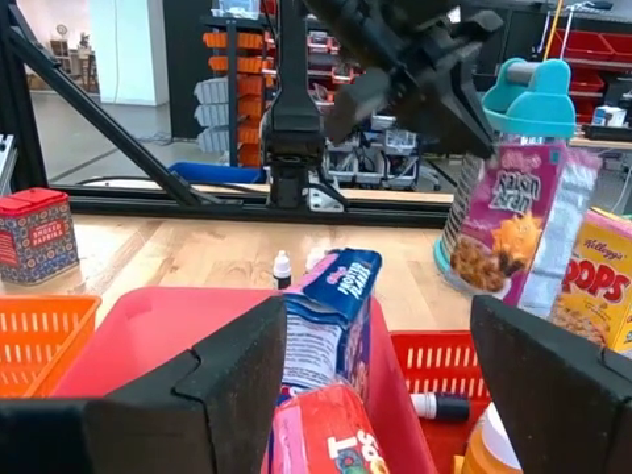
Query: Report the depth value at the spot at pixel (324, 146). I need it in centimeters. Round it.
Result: 59 centimeters from the camera.
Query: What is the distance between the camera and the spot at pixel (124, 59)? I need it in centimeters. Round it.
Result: 466 centimeters, roughly.
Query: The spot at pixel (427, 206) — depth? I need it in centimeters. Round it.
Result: The camera is 66 centimeters from the spot at pixel (427, 206).
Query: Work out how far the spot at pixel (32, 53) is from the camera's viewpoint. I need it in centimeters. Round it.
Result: That's 53 centimeters.
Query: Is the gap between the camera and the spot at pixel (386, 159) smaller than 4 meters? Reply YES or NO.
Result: YES
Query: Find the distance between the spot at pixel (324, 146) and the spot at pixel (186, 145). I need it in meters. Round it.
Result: About 3.38 meters.
